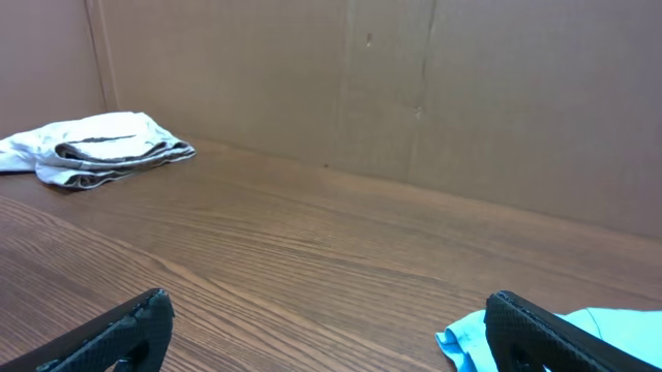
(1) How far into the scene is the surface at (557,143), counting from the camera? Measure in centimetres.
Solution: ~51.9cm.
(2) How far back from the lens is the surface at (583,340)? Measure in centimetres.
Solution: ~6.4cm.
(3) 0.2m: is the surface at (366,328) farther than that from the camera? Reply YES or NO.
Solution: YES.
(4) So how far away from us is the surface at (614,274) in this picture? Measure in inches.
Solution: ~16.6in.
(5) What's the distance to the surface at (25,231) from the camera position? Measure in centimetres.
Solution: ~43.5cm.
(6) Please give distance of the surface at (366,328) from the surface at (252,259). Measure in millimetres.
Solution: ~162mm.
